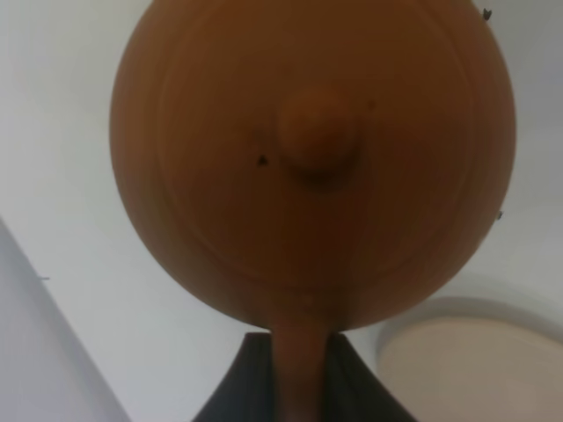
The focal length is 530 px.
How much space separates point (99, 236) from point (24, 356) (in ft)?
0.338

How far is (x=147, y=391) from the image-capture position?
386 millimetres

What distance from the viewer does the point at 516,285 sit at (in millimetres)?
222

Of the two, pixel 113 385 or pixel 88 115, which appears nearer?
pixel 88 115

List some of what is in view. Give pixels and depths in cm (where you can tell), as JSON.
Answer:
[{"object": "brown teapot", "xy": [312, 157]}, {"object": "beige trivet", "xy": [474, 356], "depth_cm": 24.4}]

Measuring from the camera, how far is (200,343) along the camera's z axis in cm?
33.8

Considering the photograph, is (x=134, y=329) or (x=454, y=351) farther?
(x=134, y=329)

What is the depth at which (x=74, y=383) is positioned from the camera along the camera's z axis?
372 mm

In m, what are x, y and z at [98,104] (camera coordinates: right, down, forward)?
(-0.089, -0.051, 0.262)

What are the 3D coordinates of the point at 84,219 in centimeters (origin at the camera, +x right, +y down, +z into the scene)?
(-11.2, 0.6, 31.0)

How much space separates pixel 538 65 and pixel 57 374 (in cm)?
33.9

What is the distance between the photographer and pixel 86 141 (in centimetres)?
27.8

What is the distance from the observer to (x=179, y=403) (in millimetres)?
379

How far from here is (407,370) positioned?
0.865 feet

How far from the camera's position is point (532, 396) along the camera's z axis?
24.1cm

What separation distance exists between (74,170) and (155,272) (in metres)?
0.074

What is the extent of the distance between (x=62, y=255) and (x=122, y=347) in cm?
8.0

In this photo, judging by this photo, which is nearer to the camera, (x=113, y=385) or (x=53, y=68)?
(x=53, y=68)
